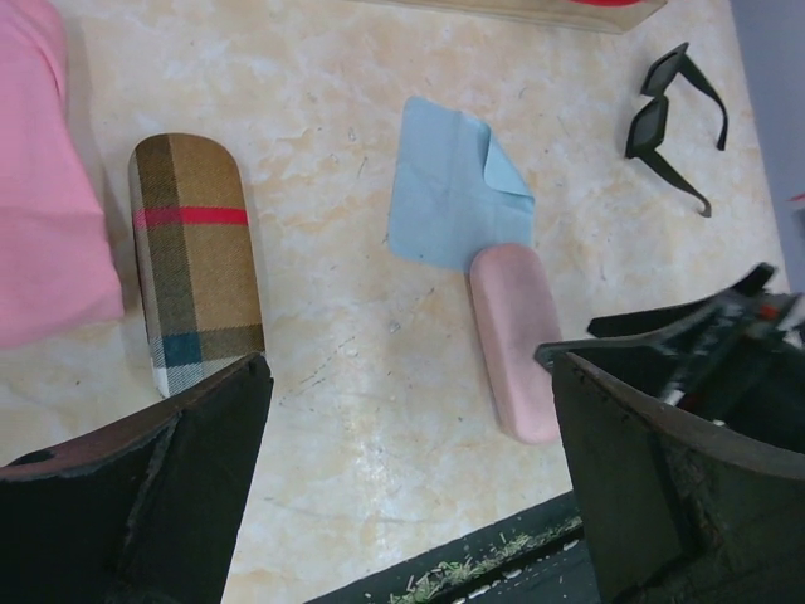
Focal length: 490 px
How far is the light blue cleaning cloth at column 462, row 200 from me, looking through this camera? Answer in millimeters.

407 mm.

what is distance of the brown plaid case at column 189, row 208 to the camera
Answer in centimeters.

26.9 cm.

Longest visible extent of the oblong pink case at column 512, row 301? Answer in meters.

0.155 m.

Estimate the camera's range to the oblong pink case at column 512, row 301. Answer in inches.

15.0 in.

